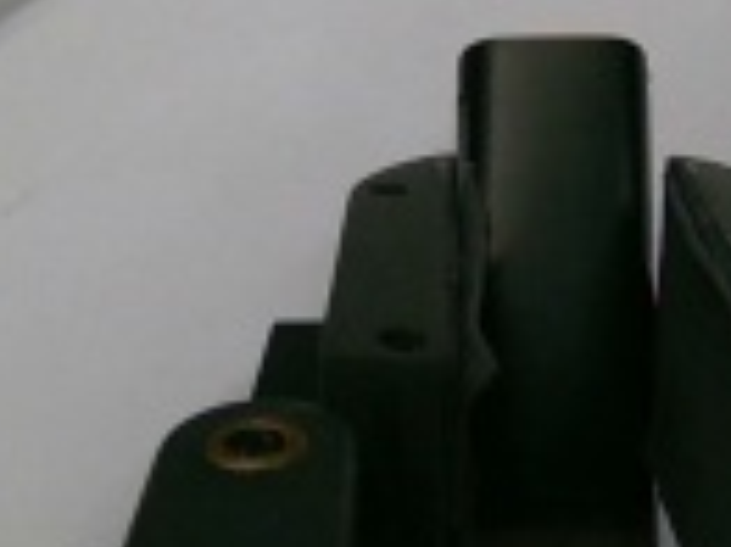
Now find how far the spot at pixel (555, 527) is from the spot at pixel (97, 365). Answer in m. A rough figure will do.
Answer: 0.07 m
Please tell me the depth of the spot at pixel (555, 527) as seen from the camera. Answer in m. A rough figure will do.
Answer: 0.09 m
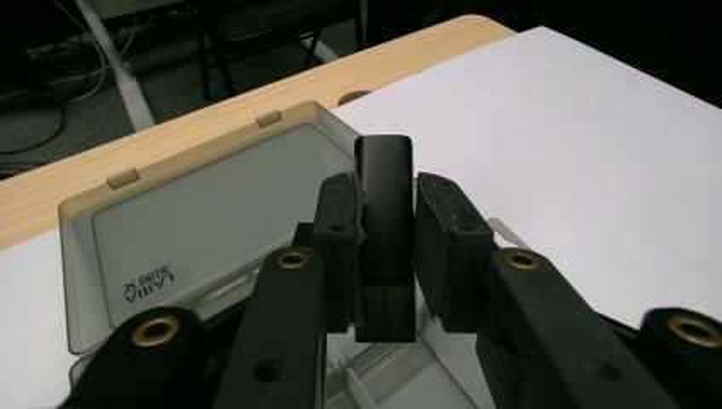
Now find how far the spot at pixel (240, 174) is from the spot at pixel (596, 263). Answer in m. A rough figure will do.
Answer: 0.25 m
Please tell me the depth of the spot at pixel (678, 144) as seen from the camera. Answer in m. A rough figure will do.
Answer: 0.30 m
